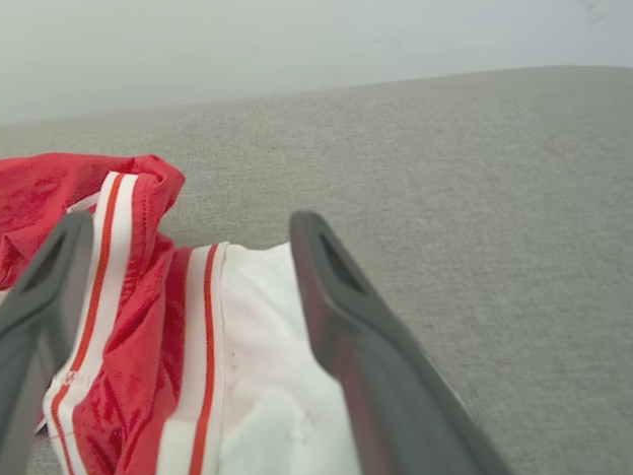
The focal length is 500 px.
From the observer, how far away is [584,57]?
637 mm

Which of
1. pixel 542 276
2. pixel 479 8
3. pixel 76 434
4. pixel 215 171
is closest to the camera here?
pixel 76 434

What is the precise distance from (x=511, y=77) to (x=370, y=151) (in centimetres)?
17.7

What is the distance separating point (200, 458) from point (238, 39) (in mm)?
500

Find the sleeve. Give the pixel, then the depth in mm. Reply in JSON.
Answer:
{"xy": [278, 386], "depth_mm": 193}

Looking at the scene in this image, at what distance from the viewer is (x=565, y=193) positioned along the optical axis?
31.7 centimetres

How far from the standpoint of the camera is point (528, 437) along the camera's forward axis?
21.3cm

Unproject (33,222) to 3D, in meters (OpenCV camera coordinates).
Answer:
(-0.123, -0.006, 0.196)

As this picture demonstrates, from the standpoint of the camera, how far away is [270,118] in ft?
1.292

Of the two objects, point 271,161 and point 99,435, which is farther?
point 271,161

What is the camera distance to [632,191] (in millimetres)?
321

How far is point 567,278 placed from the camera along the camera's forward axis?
270mm

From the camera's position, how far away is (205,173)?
327 mm

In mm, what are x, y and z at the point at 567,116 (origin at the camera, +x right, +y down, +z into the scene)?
(169, -85, 386)

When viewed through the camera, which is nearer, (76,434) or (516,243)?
(76,434)

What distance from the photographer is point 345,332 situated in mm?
83

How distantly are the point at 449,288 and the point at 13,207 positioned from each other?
20.8 cm

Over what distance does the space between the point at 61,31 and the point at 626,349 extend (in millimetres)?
580
